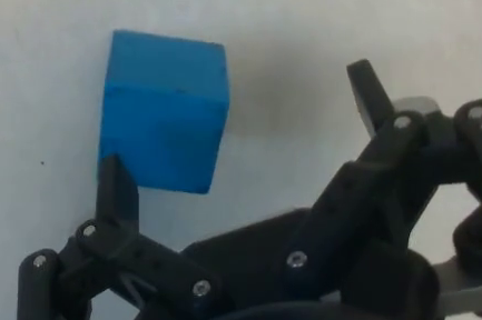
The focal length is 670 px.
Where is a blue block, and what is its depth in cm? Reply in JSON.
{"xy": [166, 97], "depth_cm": 25.9}
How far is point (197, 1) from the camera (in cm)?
28.7
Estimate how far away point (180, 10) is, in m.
0.290
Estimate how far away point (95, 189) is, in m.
0.356
